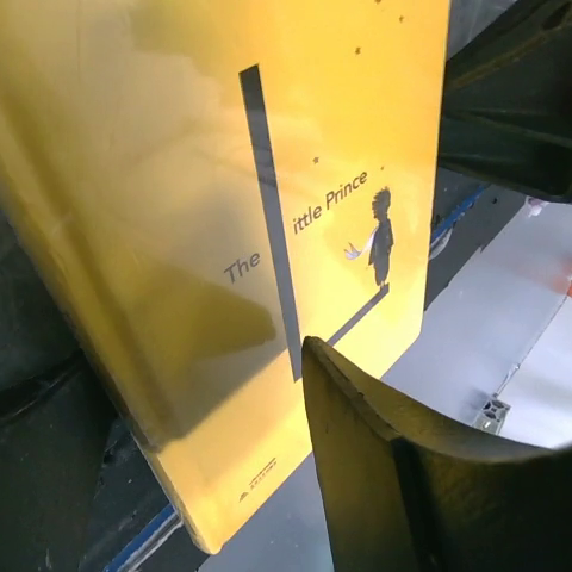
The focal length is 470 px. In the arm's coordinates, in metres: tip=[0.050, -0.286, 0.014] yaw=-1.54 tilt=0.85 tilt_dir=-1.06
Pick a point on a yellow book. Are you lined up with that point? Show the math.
Yellow book: pixel (209, 169)
Spot straight below the gripper: (208, 344)
Gap right in the picture ≈ -0.009 m
Gap up in the picture ≈ 0.060 m
Picture right, in the arm's axes = (cos(yaw), sin(yaw)) = (cos(-1.54), sin(-1.54)) = (0.031, -1.000)
Picture up, in the arm's axes = (-sin(yaw), cos(yaw)) = (1.000, 0.031)
Move = gap right × picture right + gap up × picture up = -0.009 × (0.031, -1.000) + 0.060 × (1.000, 0.031) = (0.060, 0.011) m
Goal = tip + move = (0.050, -0.286) + (0.060, 0.011) = (0.110, -0.275) m
Length of the move = √(0.060² + 0.011²) = 0.061 m
Lined up (within 0.02 m)? 0.061 ≥ 0.02, so no
